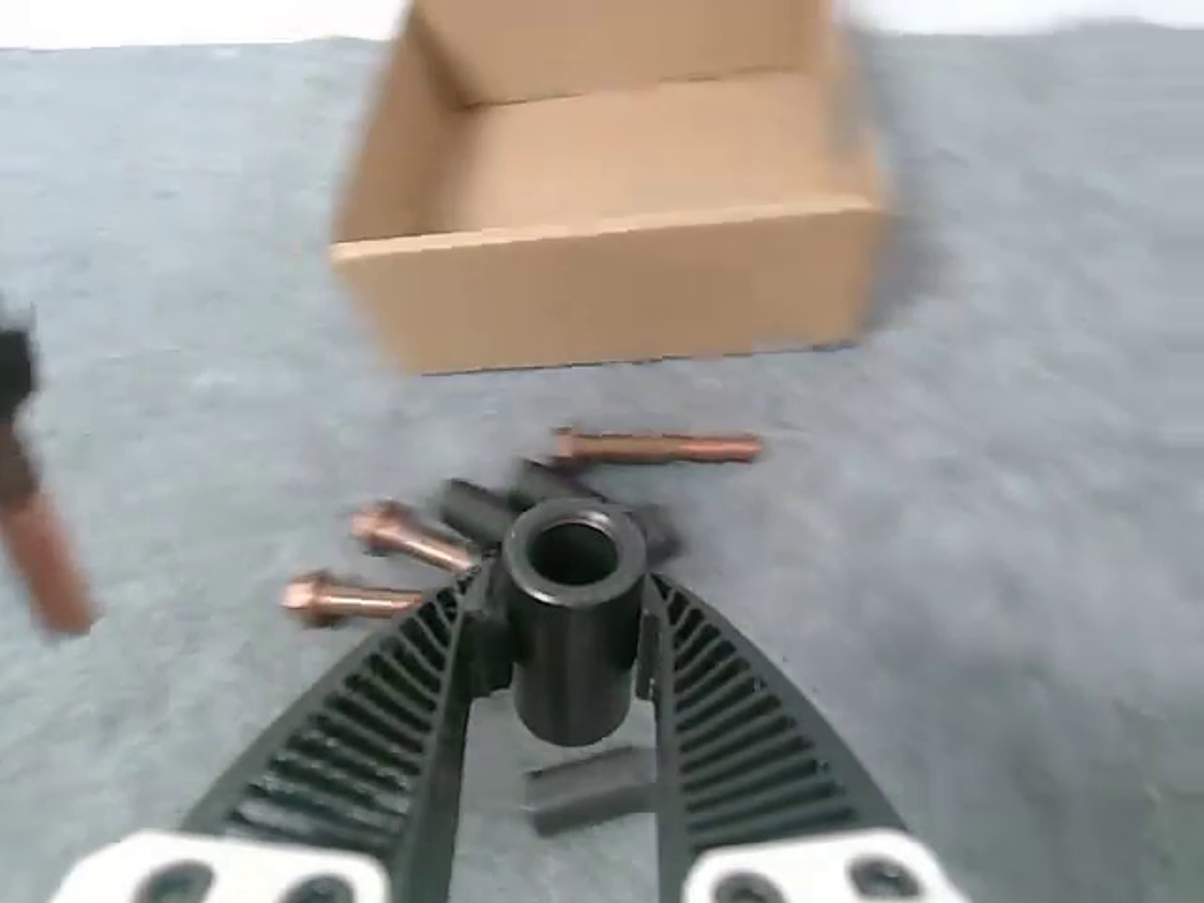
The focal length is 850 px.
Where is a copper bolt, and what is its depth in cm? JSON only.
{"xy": [386, 527], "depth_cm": 29.2}
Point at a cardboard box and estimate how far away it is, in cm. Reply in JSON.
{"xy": [595, 179], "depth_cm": 39.8}
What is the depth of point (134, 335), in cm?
38.9
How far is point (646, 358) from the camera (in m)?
0.332
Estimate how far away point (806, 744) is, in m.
0.094
